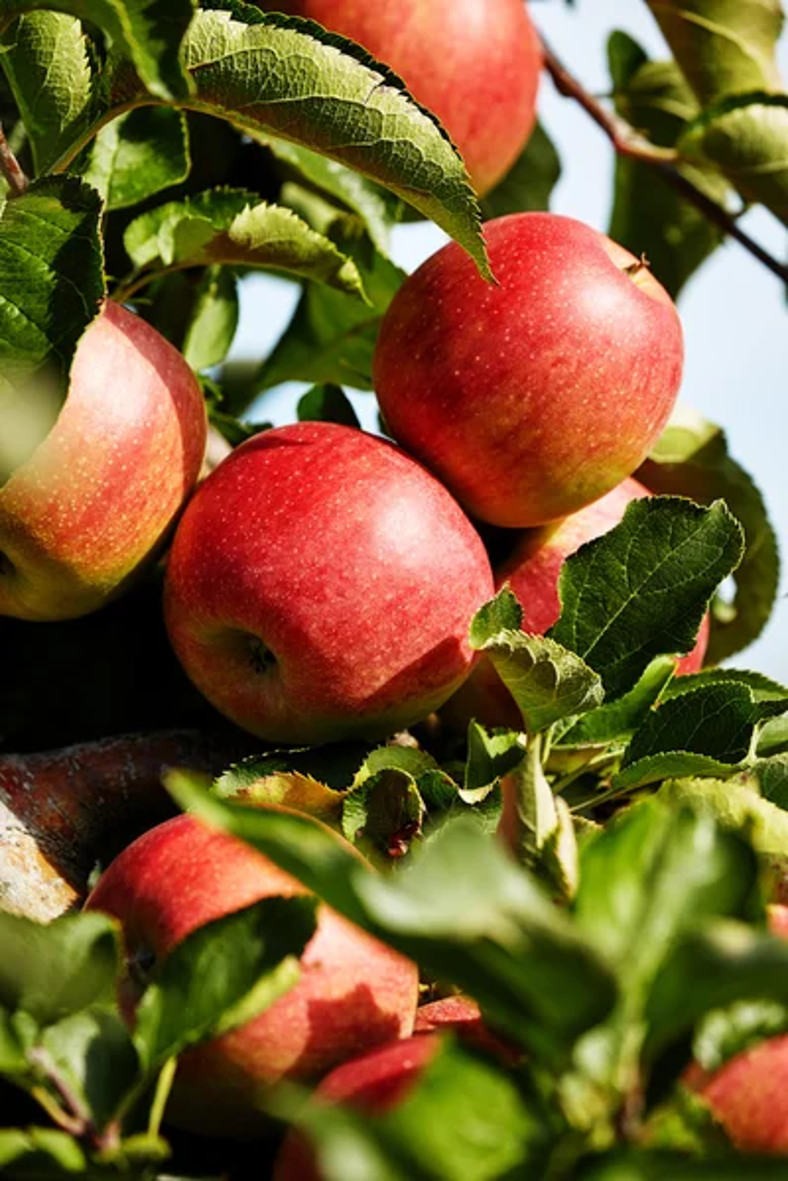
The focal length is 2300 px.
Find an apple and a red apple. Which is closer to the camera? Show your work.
Apple: pixel (300, 1018), depth ≈ 48.0 cm
Red apple: pixel (324, 585), depth ≈ 58.8 cm
Compare the depths: 48.0 < 58.8
Closer to the camera: apple
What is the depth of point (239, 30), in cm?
55.1
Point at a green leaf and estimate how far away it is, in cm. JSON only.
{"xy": [446, 918], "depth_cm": 37.3}
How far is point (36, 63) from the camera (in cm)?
59.5
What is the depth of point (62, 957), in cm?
45.3
